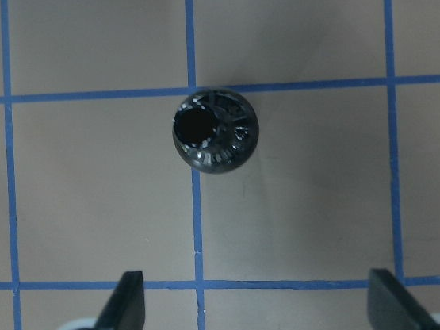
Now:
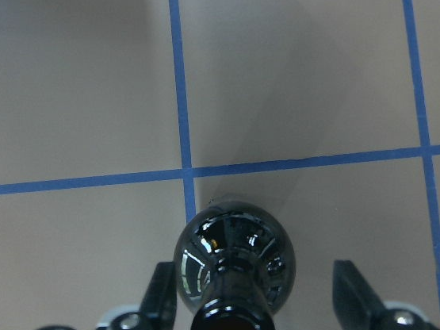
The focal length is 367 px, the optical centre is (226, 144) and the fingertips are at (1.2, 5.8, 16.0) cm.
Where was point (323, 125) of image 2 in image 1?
[306, 56]
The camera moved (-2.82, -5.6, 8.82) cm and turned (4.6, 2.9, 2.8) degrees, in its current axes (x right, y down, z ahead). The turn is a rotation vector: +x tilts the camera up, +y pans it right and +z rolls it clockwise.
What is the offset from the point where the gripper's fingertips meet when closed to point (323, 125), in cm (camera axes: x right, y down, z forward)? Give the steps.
Match in image 1: (306, 56)
Lens distortion: small
Corrected for the turn = (306, 56) rotated by (-4.6, -2.9, -2.8) degrees = (282, 84)
Disparity in x = 282 − 323 = -41 px
Pixels from centre = 282 − 226 = 56 px
Depth = (focal length × move right − pixels from centre × move ahead) / disparity = (367 × (-2.82) − 56 × 8.82) / (-41) = (-1034.94 − 493.92) / (-41) = -1528.86 / (-41) = 37.3 cm
Right of the camera = (x − centre x) × depth / focal length = (323 − 226) × 37.3 / 367 = 9.9 cm
Down from the camera = (y − centre y) × depth / focal length = (125 − 144) × 37.3 / 367 = -1.9 cm
From the fingertips = (right, down, depth) − fingertips = (9.9, -1.9, 37.3) − (1.2, 5.8, 16.0) = (8.7, -7.7, 21.3) cm
Between the fingers? no
